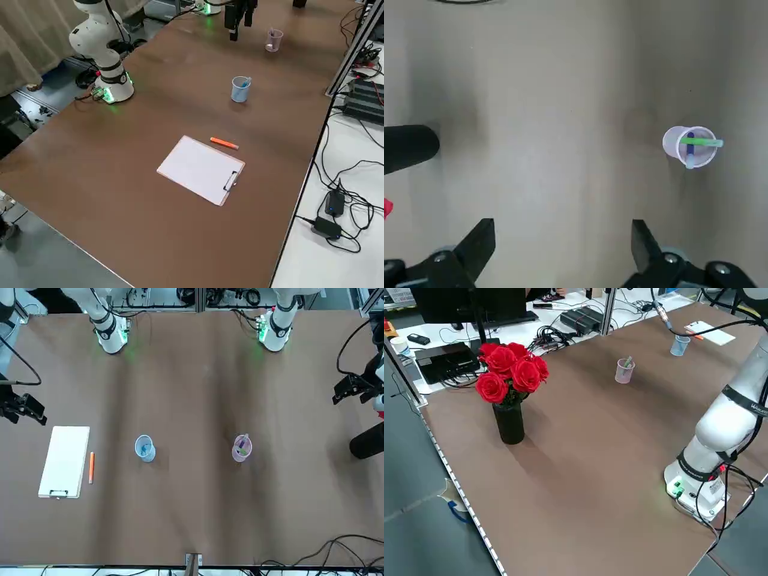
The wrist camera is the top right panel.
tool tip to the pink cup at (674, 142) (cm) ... 44.1
